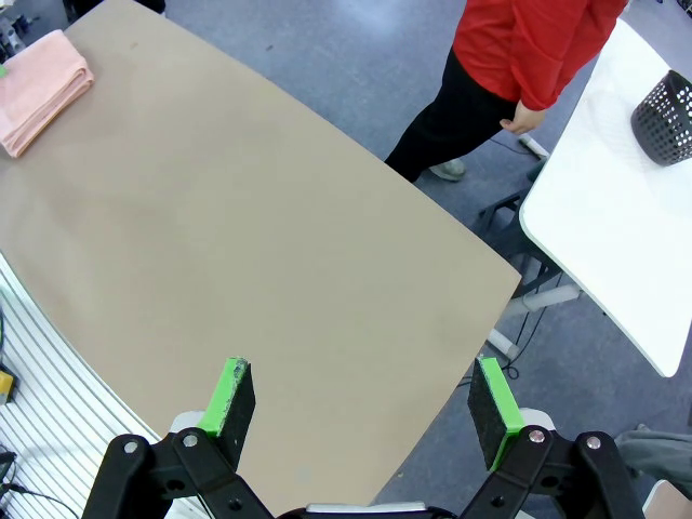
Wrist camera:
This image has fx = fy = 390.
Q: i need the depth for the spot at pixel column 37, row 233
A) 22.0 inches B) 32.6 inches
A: A
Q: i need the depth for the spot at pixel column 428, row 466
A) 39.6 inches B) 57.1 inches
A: B
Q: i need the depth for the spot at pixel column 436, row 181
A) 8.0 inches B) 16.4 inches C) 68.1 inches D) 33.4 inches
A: C
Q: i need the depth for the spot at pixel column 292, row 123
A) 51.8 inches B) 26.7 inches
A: B
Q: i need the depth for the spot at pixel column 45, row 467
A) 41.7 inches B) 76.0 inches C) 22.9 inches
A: C
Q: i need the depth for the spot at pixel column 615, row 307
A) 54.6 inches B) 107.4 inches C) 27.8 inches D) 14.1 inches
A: C
